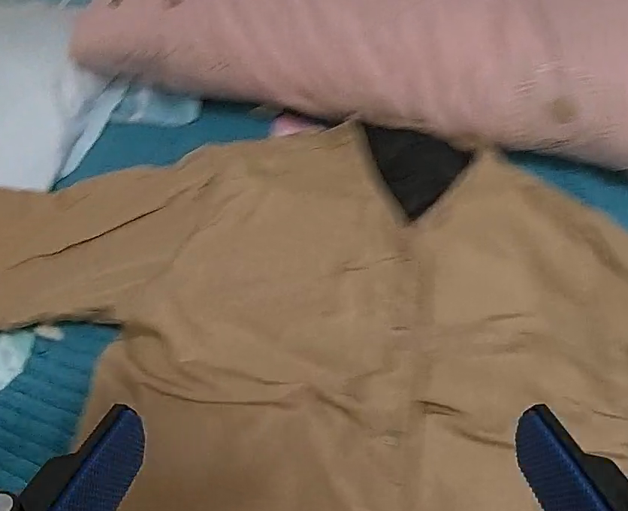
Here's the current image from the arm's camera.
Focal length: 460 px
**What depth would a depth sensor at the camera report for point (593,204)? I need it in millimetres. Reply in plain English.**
It's roughly 438mm from the lens.

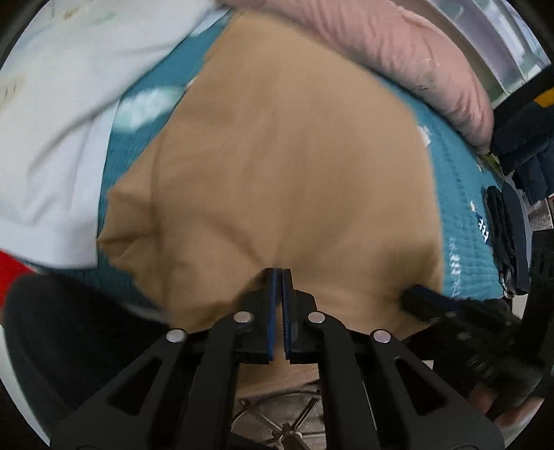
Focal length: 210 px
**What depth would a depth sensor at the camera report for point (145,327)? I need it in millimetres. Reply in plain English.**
It's roughly 123mm from the lens.

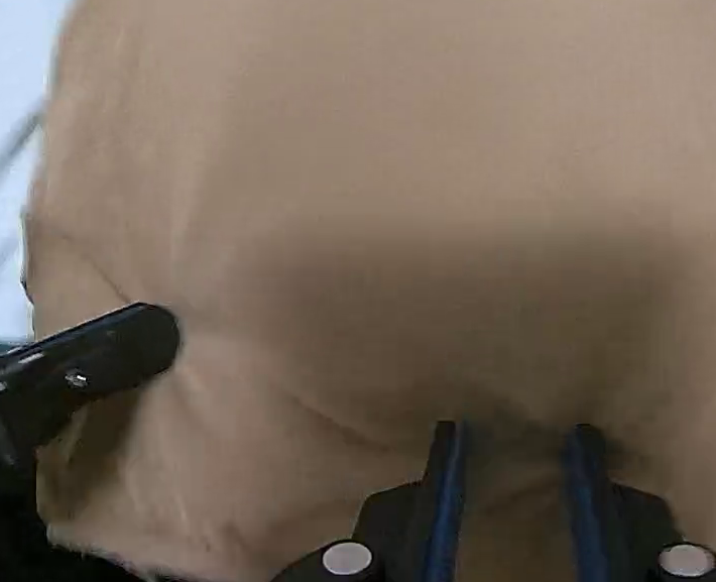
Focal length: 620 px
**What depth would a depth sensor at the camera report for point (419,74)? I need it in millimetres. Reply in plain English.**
It's roughly 132mm from the lens.

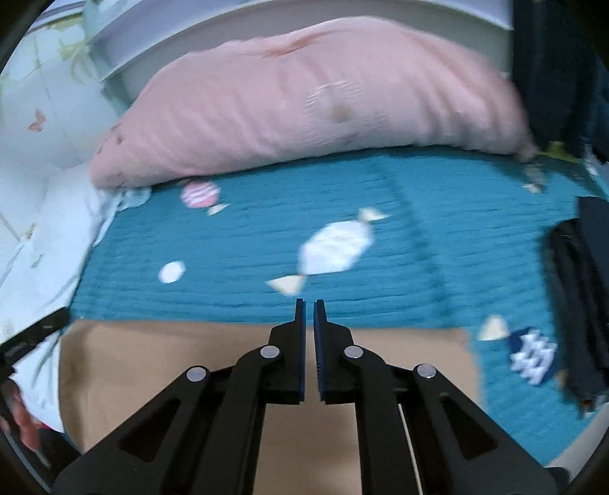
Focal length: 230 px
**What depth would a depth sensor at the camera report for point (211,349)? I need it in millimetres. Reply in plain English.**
It's roughly 208mm from the lens.

